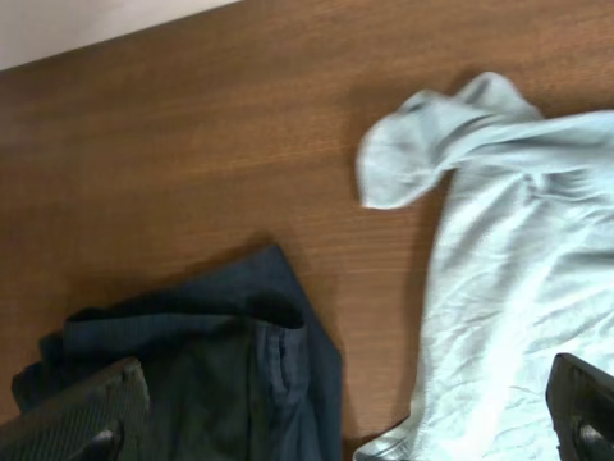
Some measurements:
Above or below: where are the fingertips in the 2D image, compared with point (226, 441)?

above

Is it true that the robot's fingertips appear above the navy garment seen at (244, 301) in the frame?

no

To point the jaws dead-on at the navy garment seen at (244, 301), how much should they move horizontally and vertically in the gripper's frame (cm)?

left: 8.7 and down: 13.0

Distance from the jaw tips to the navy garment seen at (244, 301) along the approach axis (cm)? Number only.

21.1

